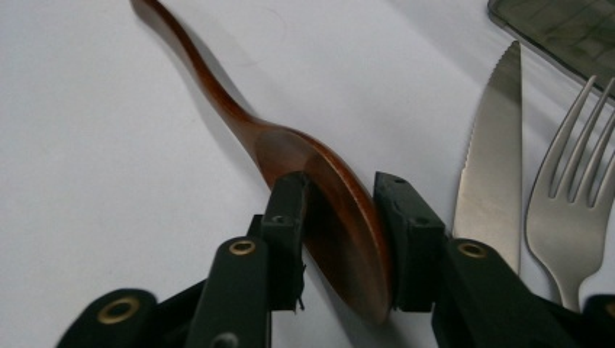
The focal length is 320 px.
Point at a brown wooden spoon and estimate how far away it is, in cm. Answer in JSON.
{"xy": [360, 276], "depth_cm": 7.8}
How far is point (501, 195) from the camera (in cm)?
10.9
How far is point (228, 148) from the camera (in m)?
0.128
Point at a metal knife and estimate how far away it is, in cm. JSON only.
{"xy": [488, 213], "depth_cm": 10.7}
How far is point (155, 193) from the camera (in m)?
0.123
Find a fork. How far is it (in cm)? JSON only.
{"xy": [569, 208], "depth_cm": 10.4}
